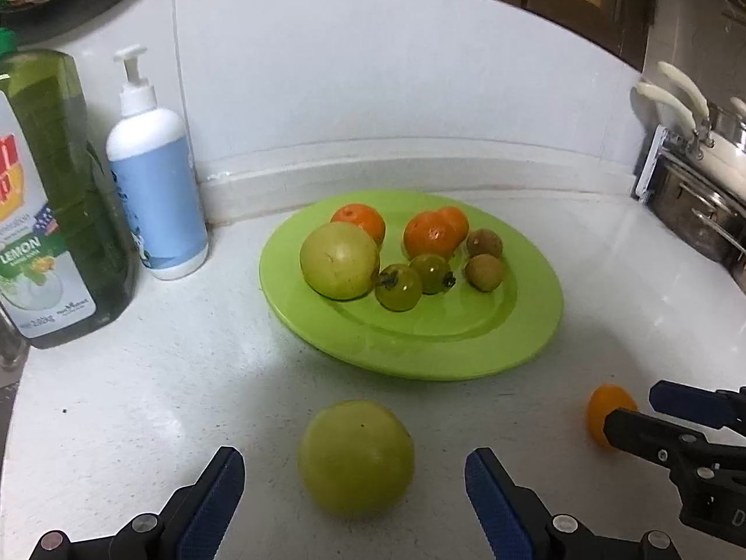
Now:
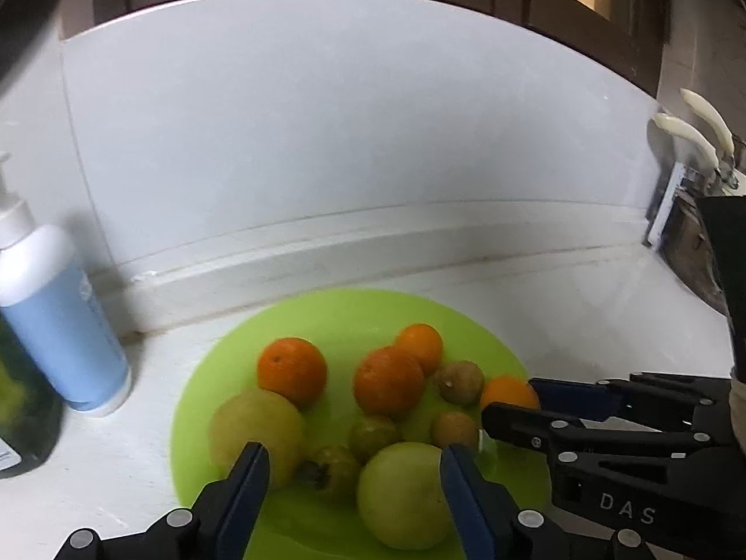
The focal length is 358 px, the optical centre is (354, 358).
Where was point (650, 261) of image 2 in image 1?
[639, 212]
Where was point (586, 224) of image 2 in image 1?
[579, 170]
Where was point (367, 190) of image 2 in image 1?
[403, 122]
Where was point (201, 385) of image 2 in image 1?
[279, 241]
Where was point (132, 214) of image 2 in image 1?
[218, 122]
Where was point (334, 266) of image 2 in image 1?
[376, 178]
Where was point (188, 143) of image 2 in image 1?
[271, 72]
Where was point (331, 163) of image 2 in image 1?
[377, 99]
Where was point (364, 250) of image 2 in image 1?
[400, 168]
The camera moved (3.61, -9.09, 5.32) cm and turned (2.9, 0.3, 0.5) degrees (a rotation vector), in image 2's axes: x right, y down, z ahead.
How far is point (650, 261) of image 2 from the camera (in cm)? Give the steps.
In image 1: (639, 212)
Lens distortion: too large to triangulate
Depth ≈ 39.9 cm
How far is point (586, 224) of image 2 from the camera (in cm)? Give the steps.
In image 1: (579, 170)
Lens distortion: too large to triangulate
Depth ≈ 36.0 cm
